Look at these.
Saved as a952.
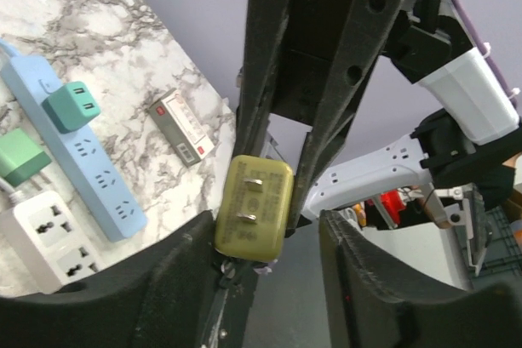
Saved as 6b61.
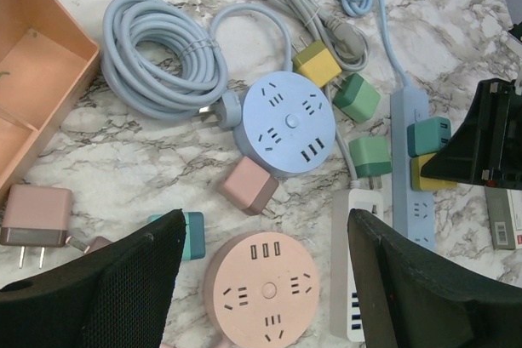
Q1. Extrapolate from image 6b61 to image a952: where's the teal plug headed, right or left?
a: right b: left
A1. b

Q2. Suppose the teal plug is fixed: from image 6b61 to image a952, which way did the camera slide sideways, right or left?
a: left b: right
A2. b

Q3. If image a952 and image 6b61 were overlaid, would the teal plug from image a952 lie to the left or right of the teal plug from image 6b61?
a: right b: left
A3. b

